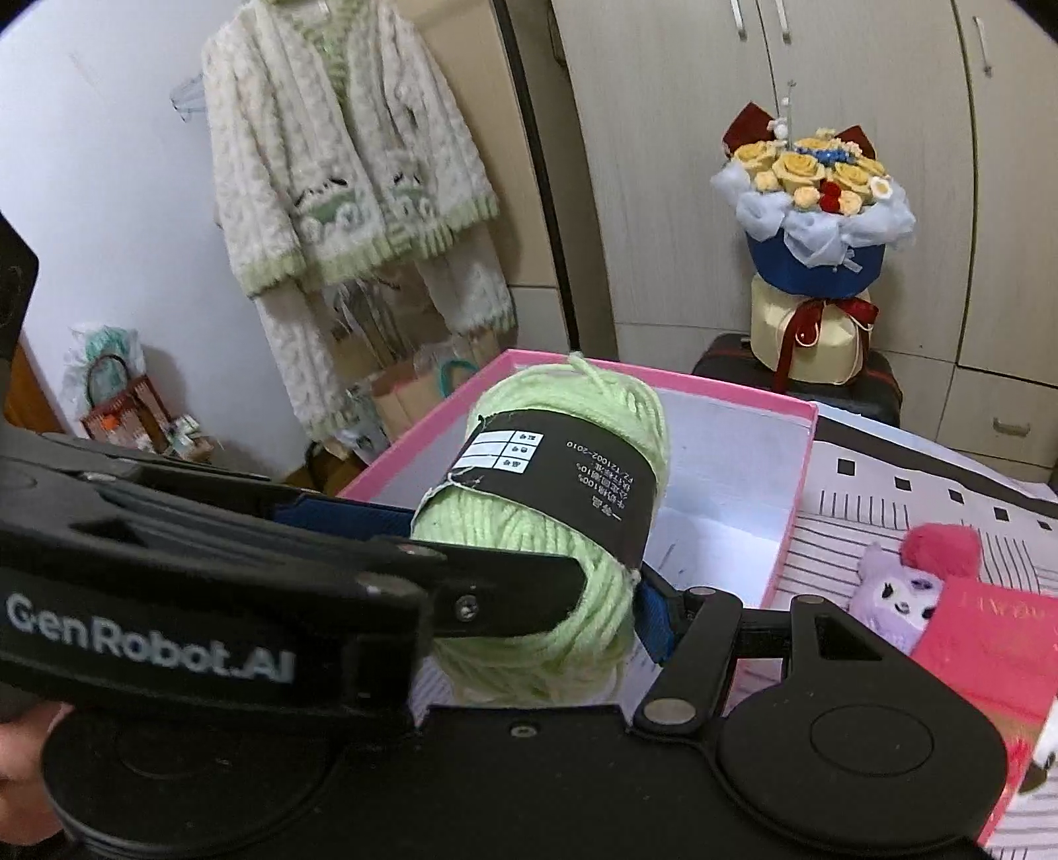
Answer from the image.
the pink box camera range:
26.1 centimeters
the black label at [556, 464] end-to-end length:
5.6 centimeters
more remote of the black label at [556, 464] and the cloth at [328, 186]:
the cloth
